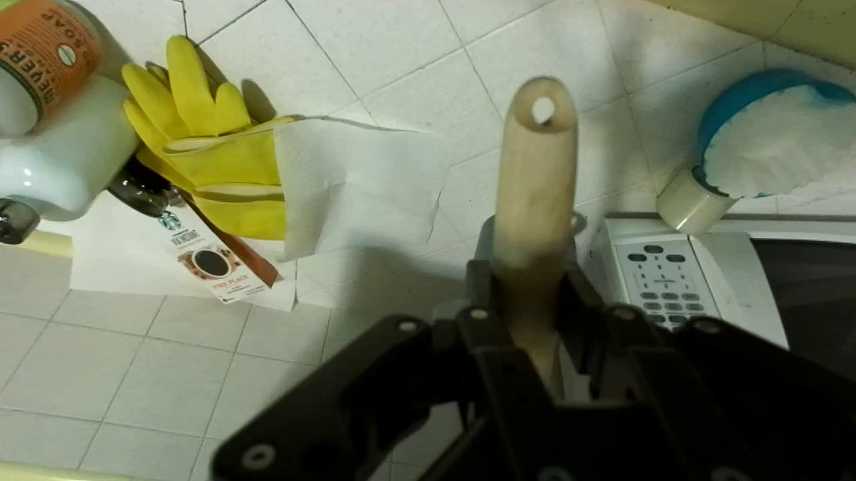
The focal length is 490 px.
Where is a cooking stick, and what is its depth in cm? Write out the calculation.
Location: (533, 238)
Opposite edges: (495, 225), (571, 232)
Size in pixels = √((571 − 495)² + (232 − 225)²) = 76 px
Actual size ≈ 2.4 cm
Depth = focal length × actual size ÷ size in pixels = 490 × 2.4 ÷ 76 = 15.5 cm
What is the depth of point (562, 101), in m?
0.146
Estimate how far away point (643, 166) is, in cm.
49.9
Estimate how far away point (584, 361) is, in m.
0.136
